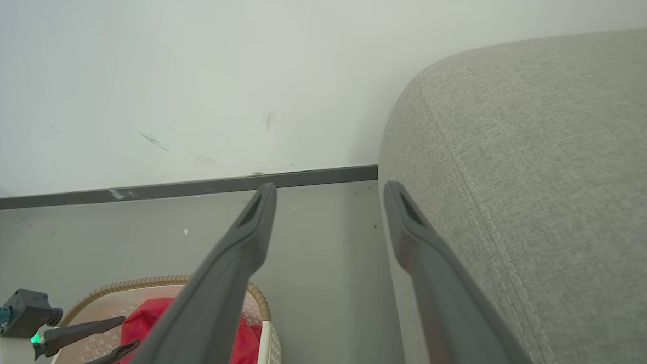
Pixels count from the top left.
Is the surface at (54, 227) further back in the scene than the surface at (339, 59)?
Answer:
Yes
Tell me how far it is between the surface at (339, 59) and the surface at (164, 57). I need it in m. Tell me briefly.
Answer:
Roughly 0.272 m in a straight line.
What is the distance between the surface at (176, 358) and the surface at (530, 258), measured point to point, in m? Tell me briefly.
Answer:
About 0.152 m.
